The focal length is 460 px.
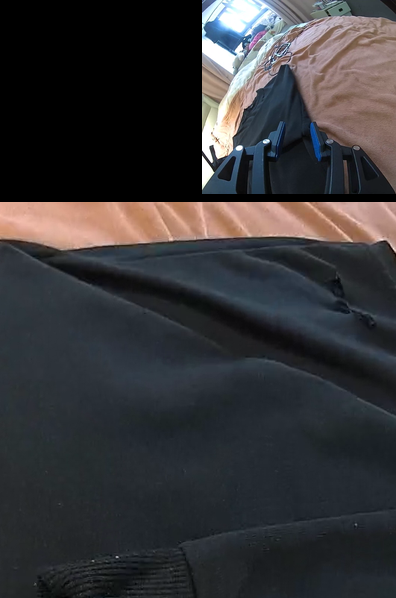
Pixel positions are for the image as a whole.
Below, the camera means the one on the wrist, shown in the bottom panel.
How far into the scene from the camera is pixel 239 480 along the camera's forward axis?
156 millimetres

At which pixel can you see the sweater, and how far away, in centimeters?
[227, 437], 16.5 centimeters

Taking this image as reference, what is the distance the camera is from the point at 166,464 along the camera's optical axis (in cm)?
15.1

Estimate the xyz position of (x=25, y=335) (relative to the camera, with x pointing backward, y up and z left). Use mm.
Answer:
(-166, 27, 65)

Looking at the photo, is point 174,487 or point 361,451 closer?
point 174,487

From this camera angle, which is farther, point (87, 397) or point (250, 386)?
point (250, 386)

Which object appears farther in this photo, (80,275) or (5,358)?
(80,275)

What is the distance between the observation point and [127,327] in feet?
0.60

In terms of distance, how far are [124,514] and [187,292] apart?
108 mm

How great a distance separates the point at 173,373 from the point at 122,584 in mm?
83

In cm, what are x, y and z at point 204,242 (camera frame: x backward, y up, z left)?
(-24.2, 8.7, -0.7)

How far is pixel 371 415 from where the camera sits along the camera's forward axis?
0.636 ft

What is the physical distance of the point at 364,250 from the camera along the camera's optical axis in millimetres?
268

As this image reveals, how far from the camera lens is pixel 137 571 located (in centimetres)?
12.4

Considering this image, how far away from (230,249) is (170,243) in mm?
34

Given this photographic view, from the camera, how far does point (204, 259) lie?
0.23 m

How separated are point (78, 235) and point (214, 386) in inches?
4.74

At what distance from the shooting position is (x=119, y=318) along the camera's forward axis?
18.4cm
